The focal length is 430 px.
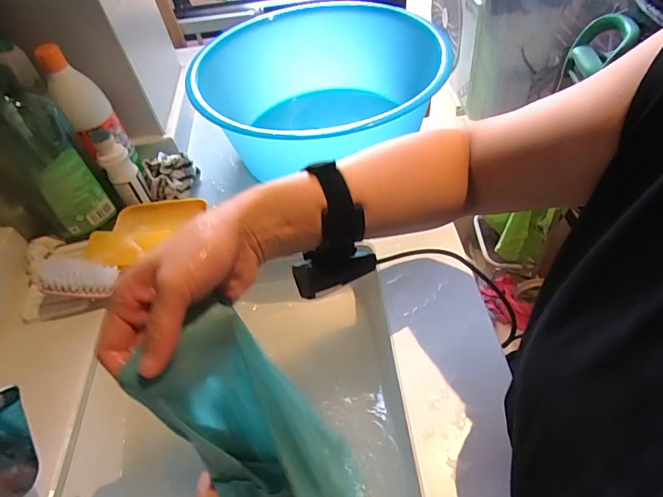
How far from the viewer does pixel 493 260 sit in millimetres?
1532

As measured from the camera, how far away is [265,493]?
0.44 m

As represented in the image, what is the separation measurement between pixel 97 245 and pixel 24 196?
0.424 ft

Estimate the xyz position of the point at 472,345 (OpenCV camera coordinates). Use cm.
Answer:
(15.1, 10.3, 46.2)

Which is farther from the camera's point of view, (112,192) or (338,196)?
(112,192)

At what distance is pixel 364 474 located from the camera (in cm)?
47.9

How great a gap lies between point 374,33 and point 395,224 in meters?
0.55

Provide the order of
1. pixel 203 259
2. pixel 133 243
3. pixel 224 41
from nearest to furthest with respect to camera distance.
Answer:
pixel 203 259 → pixel 133 243 → pixel 224 41

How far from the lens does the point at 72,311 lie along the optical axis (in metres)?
0.56

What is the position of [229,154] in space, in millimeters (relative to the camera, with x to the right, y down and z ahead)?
(-171, -158, 729)

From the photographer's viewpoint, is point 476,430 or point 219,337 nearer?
point 219,337

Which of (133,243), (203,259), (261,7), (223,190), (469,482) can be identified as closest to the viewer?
(203,259)

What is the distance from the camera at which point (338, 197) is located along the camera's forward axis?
0.34 meters

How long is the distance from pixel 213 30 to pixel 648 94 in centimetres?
122.8

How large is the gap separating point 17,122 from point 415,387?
1.802 ft

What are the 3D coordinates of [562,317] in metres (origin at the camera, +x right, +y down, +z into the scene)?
(0.150, 0.044, 0.280)

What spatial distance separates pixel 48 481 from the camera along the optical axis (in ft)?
1.41

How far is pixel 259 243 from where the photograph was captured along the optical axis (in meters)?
0.32

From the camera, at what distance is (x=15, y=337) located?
21.57 inches

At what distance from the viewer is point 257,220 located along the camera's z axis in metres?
0.31

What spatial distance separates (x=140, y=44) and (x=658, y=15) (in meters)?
1.15

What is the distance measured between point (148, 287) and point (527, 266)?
61.12 inches

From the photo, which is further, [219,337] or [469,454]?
[469,454]
